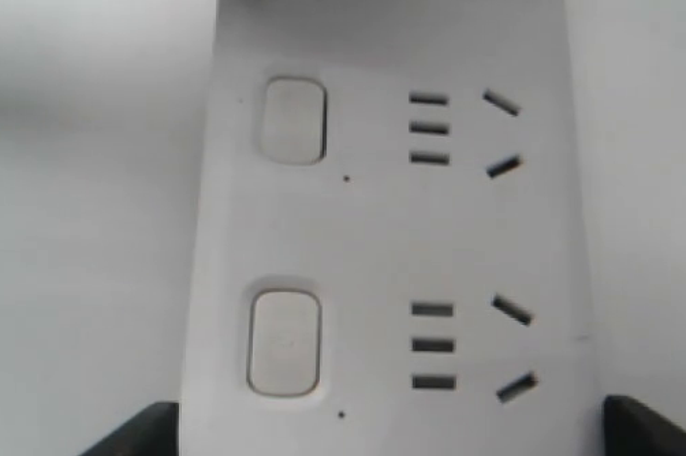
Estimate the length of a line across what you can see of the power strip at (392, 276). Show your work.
Real size ≈ 6.8 cm
Endpoints: (194, 276), (588, 276)
Size in the image = 588 − 194 = 394 px
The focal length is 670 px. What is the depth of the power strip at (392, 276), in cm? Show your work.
Distance = focal length × real size / size in the image = 670 × 6.8 / 394 = 11.6 cm
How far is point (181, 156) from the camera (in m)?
0.15
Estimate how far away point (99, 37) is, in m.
0.15
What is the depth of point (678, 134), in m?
0.17
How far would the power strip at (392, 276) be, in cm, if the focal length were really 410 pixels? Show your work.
Distance = focal length × real size / size in the image = 410 × 6.8 / 394 = 7.1 cm
